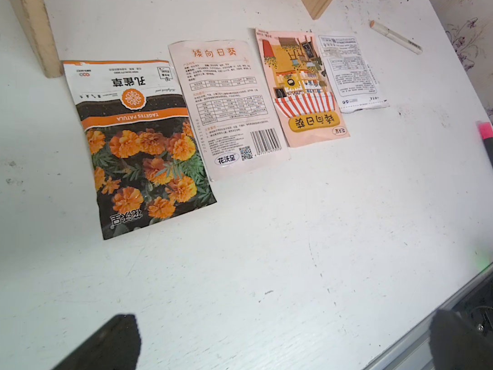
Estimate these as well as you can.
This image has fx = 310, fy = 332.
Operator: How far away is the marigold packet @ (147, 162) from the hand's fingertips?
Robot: About 27.0 cm
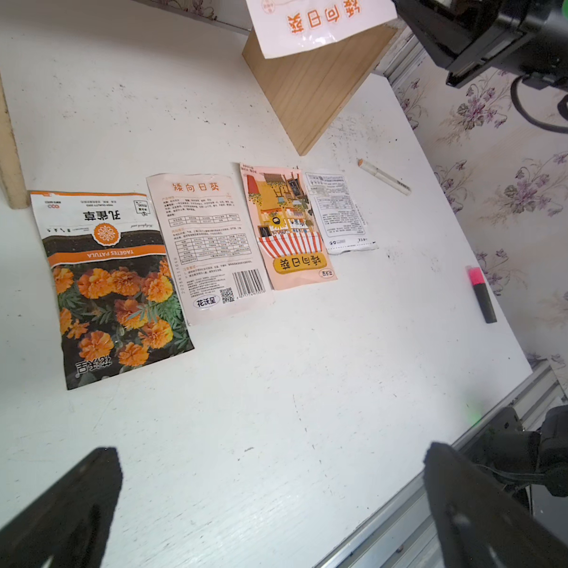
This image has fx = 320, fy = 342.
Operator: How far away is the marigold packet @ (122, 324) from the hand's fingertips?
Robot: About 24.9 cm
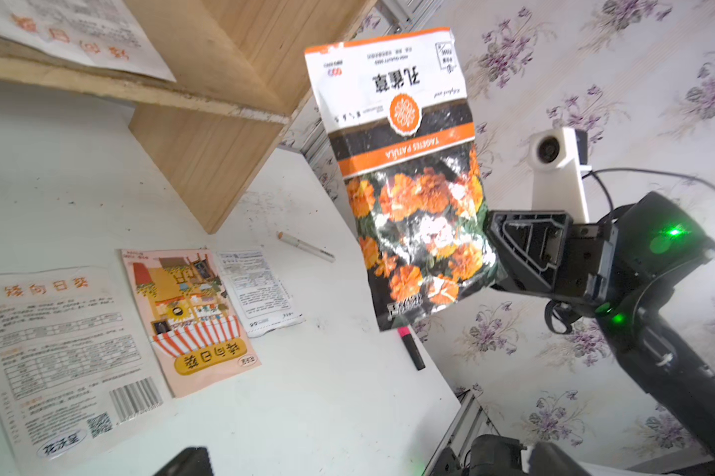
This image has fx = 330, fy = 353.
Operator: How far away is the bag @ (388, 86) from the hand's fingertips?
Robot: About 18.5 cm
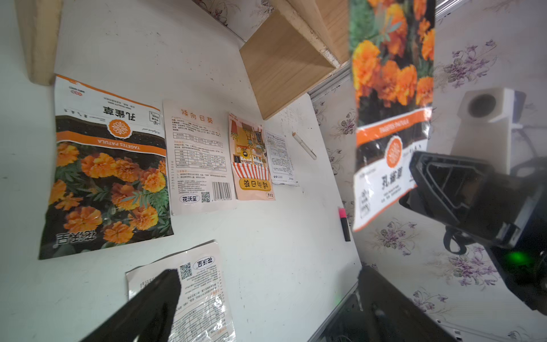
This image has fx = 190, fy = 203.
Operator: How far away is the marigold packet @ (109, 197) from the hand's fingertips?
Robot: About 20.9 cm
